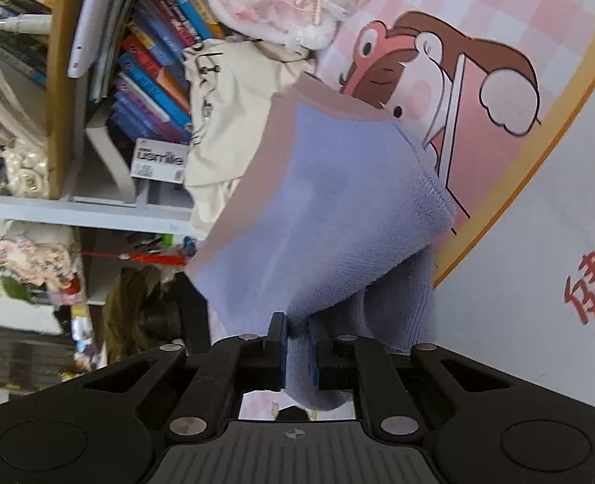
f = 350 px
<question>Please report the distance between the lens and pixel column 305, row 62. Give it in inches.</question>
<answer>Maybe 14.6in.</answer>
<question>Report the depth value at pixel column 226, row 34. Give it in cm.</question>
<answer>44.7cm, roughly.</answer>
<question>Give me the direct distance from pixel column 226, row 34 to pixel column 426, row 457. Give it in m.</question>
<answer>About 0.533m.</answer>
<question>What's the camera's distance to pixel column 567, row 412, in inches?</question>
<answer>The camera is 2.0in from pixel column 567, row 412.</answer>
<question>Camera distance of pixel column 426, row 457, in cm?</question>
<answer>4.9cm from the camera.</answer>
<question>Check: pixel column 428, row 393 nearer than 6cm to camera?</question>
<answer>No.</answer>
